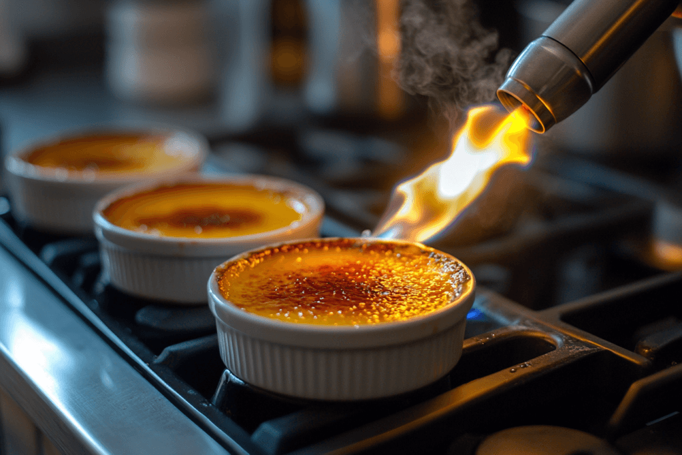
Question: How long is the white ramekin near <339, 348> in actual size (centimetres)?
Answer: 8.6 centimetres.

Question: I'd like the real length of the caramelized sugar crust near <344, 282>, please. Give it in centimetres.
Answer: 10.1 centimetres.

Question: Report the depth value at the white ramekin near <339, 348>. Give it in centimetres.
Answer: 36.1 centimetres.

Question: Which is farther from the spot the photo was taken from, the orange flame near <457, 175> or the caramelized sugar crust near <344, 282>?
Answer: The orange flame.

